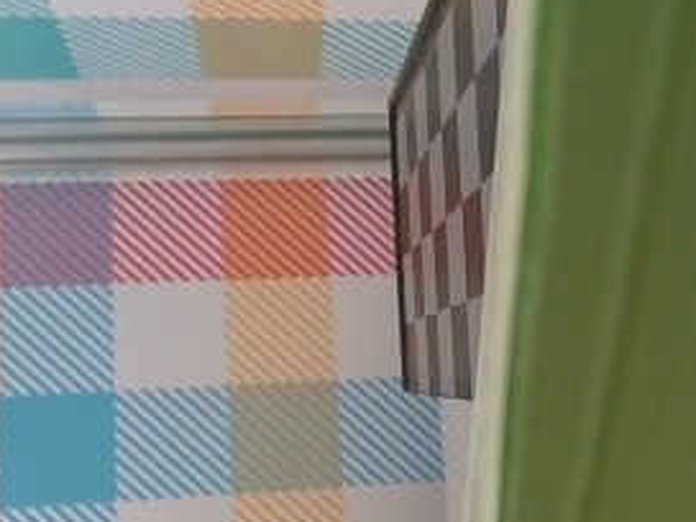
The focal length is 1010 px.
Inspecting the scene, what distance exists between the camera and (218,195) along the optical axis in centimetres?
86.0

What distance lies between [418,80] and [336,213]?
357 mm

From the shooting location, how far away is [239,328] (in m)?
0.827

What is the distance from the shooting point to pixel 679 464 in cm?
8.7

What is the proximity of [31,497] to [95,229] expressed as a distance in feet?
0.721

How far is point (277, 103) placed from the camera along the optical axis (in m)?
0.828

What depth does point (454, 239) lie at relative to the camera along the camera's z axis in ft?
1.410

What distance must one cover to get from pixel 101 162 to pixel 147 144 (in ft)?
0.134

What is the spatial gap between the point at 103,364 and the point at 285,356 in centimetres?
14.2

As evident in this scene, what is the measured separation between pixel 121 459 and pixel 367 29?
373mm

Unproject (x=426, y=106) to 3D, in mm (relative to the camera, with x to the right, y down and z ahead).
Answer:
(39, -74, 496)

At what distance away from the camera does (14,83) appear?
0.787 m

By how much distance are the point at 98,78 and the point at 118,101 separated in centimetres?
3.9

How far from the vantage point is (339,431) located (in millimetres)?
803

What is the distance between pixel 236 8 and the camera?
0.695m

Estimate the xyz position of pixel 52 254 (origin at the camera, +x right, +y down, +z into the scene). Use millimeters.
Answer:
(-234, -3, 838)

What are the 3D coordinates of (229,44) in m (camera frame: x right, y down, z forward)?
(-0.081, -0.149, 0.739)

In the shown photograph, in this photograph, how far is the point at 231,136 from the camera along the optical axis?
2.783ft
